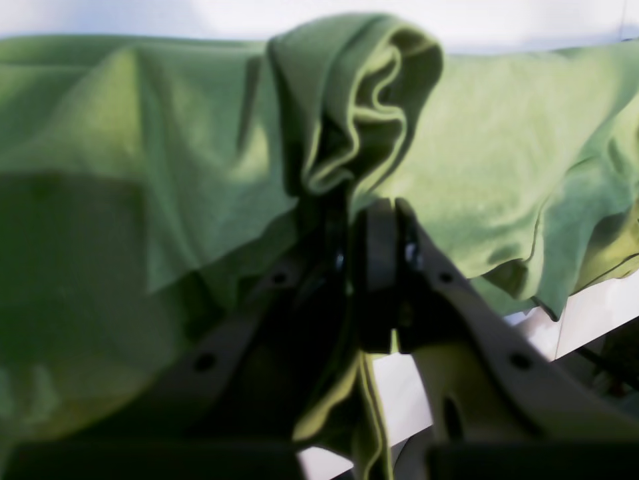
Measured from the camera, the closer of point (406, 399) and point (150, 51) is point (150, 51).
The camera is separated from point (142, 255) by 0.126 meters.
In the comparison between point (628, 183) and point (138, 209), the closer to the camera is point (138, 209).
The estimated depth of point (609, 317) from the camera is 0.289 meters.
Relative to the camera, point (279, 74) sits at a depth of 0.118 meters.
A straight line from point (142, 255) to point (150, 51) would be 0.062 meters long.
